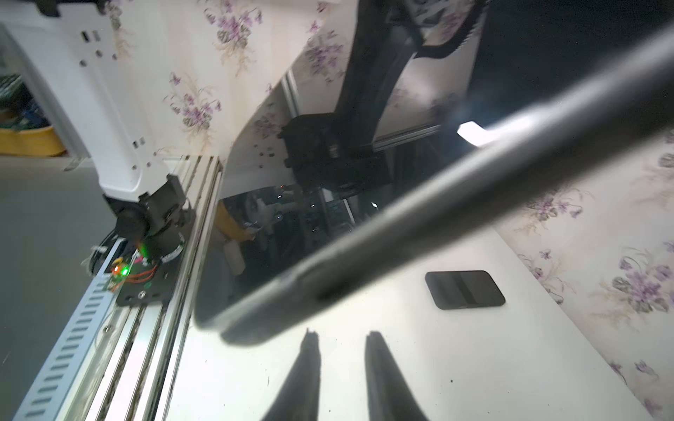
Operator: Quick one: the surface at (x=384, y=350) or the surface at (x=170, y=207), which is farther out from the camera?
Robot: the surface at (x=170, y=207)
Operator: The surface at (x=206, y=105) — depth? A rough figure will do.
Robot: approx. 23 inches
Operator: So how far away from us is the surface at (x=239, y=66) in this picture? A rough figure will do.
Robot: approx. 22 inches
